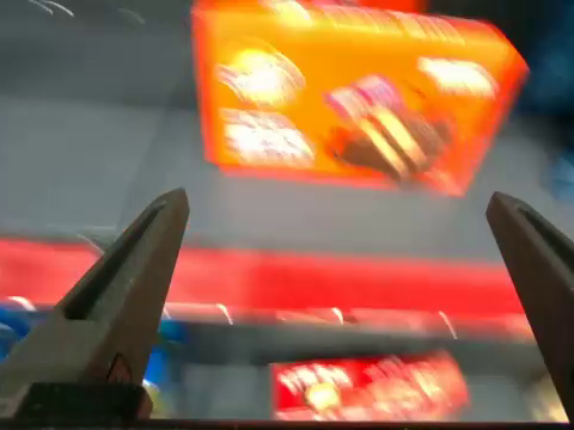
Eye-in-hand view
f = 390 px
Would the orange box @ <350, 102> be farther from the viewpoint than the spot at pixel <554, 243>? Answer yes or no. Yes.
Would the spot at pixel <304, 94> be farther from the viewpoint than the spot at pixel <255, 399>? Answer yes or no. No.
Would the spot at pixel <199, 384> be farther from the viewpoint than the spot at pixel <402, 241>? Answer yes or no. Yes.
